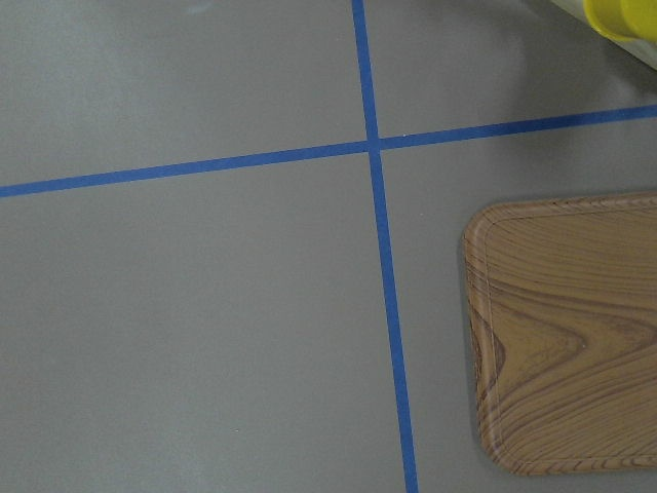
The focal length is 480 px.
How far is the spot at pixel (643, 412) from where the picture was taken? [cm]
Somewhere near 37.0 centimetres.
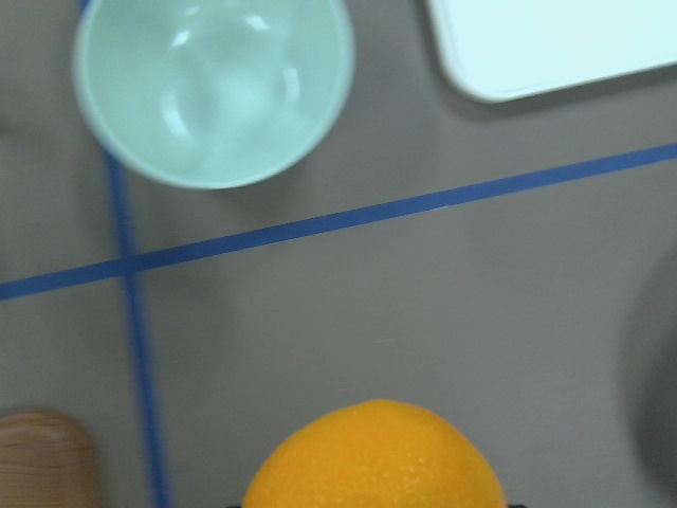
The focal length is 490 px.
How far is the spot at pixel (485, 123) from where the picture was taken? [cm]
Somewhere near 31.0 centimetres.
